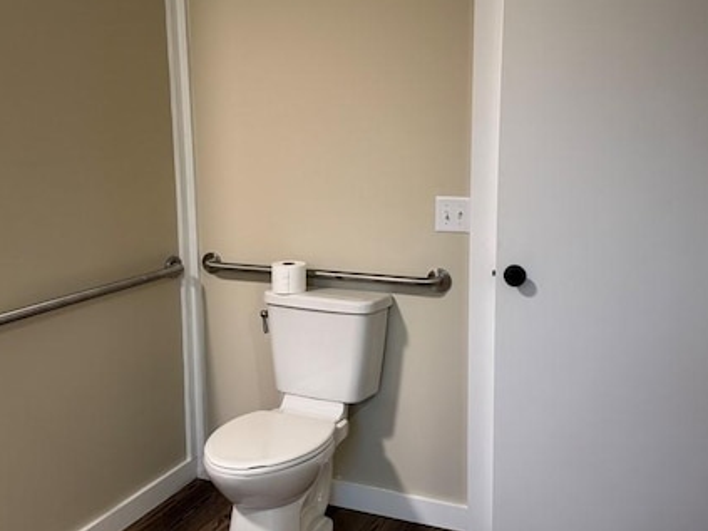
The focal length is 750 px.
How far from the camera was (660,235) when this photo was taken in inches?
78.7

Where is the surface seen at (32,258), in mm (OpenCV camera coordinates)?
(-886, -20, 2091)

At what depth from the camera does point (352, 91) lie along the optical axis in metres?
2.31

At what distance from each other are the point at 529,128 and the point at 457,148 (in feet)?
0.77

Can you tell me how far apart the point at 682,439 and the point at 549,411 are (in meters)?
0.36

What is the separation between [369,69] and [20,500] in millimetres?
1584

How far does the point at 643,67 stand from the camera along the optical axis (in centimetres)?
194

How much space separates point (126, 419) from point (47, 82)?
3.58ft

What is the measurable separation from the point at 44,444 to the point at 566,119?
173 cm

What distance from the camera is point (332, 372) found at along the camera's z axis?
7.71 feet

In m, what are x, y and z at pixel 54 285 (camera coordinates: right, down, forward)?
(-0.86, 0.06, 2.17)

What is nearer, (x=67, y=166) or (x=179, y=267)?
(x=67, y=166)

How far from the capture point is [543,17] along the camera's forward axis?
2.01 meters

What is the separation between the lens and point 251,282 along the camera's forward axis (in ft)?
8.55

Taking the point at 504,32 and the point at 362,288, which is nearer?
the point at 504,32

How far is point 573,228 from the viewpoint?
6.82ft

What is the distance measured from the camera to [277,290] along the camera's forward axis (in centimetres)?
241

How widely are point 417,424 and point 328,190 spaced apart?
811 millimetres

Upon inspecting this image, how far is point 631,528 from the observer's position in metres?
2.19

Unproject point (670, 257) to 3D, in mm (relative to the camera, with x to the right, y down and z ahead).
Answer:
(853, -23, 2000)

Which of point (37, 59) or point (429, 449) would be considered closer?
point (37, 59)
